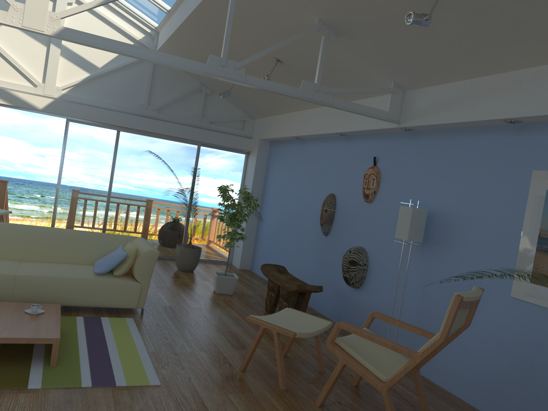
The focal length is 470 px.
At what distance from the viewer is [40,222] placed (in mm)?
12988

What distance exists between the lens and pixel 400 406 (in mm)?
3446

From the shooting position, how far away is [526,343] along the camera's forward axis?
10.9ft

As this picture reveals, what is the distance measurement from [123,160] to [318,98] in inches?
166

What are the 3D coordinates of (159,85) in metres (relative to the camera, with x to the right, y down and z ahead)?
(-1.81, -1.91, 7.54)

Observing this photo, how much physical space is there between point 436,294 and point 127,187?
16.7 feet

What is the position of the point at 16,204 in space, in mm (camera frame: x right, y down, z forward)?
(-6874, -21, 12687)

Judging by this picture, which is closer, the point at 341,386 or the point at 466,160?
the point at 341,386

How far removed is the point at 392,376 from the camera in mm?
3013

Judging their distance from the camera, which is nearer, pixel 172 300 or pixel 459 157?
pixel 459 157

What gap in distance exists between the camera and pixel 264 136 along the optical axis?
7690mm

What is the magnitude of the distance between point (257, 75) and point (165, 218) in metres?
2.92

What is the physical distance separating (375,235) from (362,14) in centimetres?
227

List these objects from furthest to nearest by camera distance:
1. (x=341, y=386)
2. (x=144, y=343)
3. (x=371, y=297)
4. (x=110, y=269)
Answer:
(x=371, y=297) → (x=110, y=269) → (x=144, y=343) → (x=341, y=386)

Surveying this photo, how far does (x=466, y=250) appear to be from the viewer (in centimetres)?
392

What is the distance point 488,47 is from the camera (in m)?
3.39

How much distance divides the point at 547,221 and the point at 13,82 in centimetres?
681

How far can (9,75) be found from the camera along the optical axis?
22.0 ft

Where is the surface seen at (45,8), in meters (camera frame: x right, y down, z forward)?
(-1.58, -1.36, 3.29)

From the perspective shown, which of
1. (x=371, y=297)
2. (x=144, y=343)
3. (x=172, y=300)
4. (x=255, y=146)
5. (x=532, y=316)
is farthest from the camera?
(x=255, y=146)

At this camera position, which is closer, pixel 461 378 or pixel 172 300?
pixel 461 378

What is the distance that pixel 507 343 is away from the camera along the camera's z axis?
11.4 ft

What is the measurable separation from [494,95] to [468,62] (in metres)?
0.32
